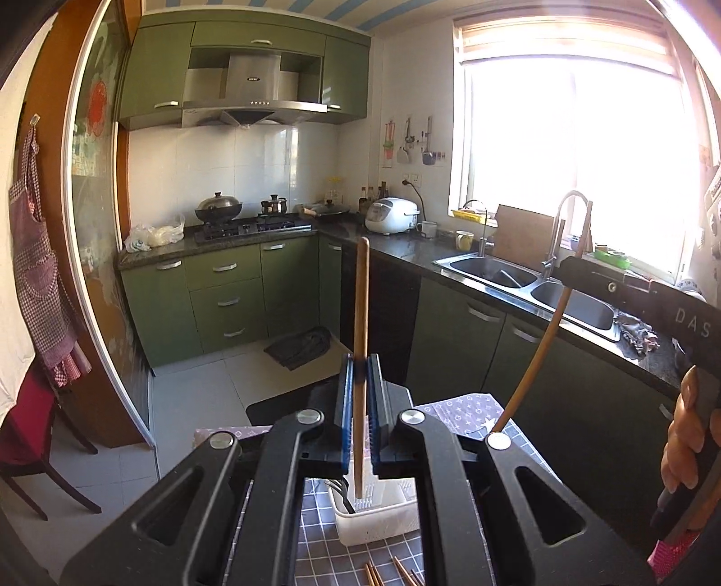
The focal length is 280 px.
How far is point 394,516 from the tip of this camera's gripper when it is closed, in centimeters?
20.9

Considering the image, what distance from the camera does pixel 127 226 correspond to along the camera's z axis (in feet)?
4.40

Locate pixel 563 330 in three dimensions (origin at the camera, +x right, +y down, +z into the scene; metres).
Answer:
(0.606, 0.104, 0.652)

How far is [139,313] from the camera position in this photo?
4.076 feet

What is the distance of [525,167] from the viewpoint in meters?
1.18

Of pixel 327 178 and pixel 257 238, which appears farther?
pixel 327 178

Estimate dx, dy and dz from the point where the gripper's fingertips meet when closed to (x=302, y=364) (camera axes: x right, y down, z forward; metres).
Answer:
(-0.363, 0.415, 1.619)

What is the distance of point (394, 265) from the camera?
4.091 ft

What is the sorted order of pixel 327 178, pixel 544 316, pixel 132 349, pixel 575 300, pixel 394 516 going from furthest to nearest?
pixel 327 178
pixel 132 349
pixel 575 300
pixel 544 316
pixel 394 516

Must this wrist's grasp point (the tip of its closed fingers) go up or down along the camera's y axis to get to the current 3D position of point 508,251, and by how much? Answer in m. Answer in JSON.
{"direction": "up", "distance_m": 0.254}

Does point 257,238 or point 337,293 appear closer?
point 257,238

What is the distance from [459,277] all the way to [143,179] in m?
2.05

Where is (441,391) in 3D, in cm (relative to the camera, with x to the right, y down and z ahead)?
(37.7, 43.8, 116.8)

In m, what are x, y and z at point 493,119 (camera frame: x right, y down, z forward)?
(0.786, -1.021, 1.234)

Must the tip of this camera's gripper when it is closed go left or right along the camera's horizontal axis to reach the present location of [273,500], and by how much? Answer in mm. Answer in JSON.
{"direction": "left", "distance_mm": 19}

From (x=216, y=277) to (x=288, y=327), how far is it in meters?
0.65

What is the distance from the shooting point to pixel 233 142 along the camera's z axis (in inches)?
65.74

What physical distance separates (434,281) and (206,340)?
1.41 meters

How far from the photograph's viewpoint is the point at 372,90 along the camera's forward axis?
170.5cm

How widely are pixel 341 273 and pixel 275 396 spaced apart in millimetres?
823

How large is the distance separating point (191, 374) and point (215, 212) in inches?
41.12

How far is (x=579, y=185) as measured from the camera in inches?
37.51

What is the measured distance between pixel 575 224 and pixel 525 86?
0.81m

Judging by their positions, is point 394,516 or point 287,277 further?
point 287,277

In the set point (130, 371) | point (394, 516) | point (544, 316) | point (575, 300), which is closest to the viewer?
point (394, 516)

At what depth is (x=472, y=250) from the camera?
138.2cm

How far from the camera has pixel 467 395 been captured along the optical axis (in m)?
0.55
